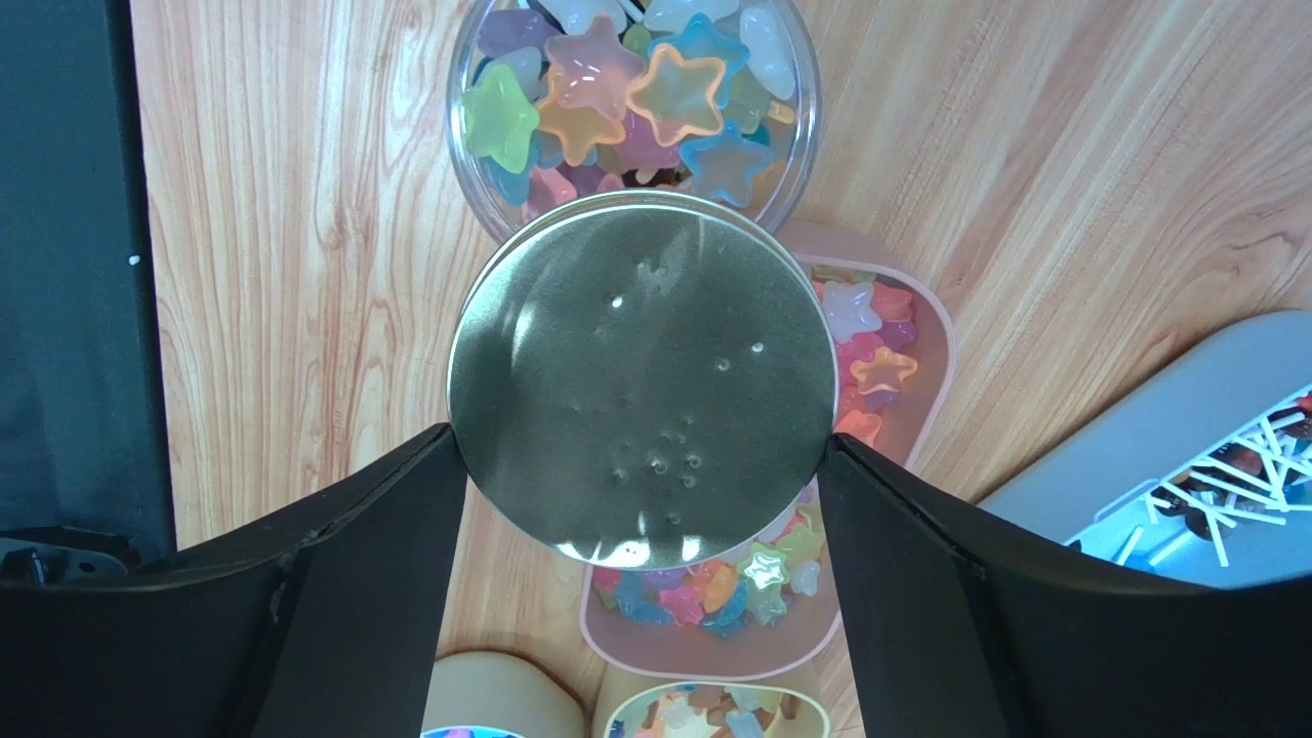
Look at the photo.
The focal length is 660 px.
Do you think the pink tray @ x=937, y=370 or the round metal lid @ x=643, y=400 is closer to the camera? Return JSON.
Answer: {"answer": "round metal lid"}
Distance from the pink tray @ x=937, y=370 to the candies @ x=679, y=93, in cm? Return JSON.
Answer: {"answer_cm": 13.3}
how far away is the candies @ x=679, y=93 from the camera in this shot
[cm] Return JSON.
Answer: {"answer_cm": 14.2}
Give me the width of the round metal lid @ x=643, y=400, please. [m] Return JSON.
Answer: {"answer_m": 0.077}
